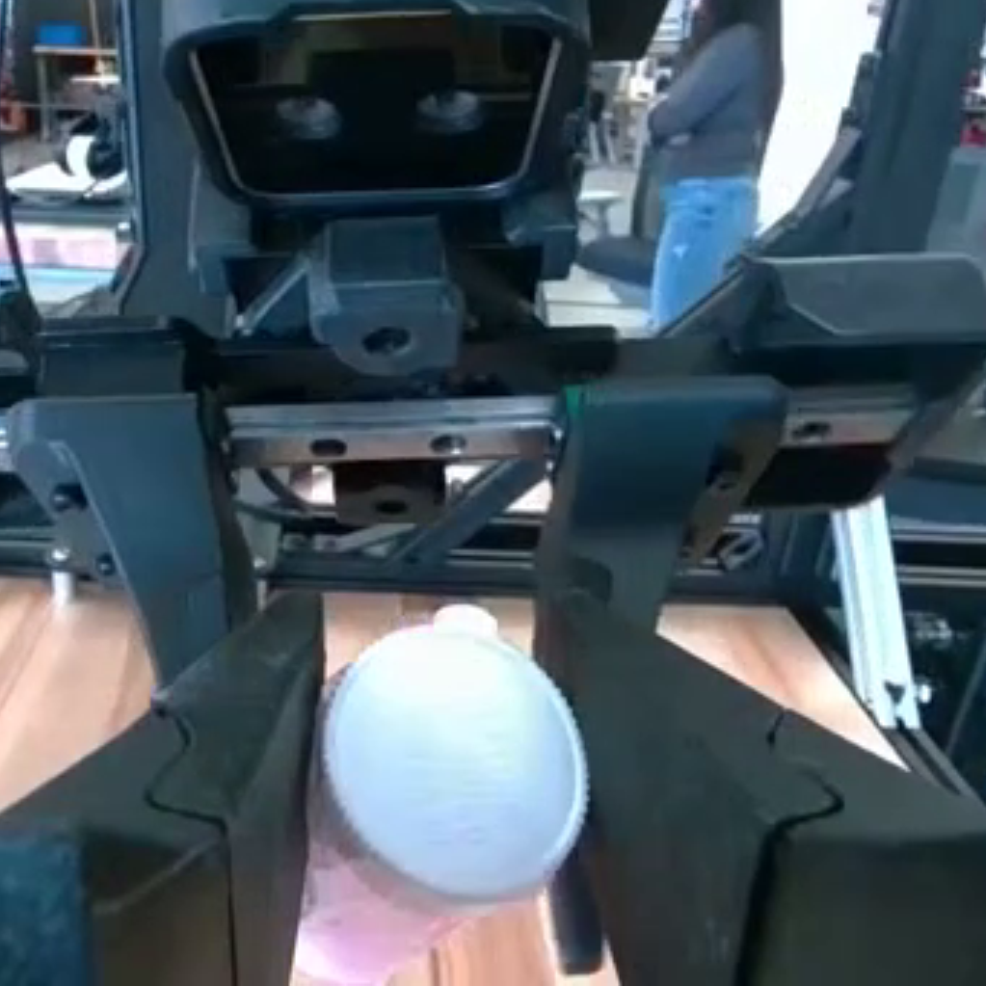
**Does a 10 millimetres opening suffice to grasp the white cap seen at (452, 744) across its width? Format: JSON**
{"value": false}

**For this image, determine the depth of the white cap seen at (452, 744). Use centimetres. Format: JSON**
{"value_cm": 9}

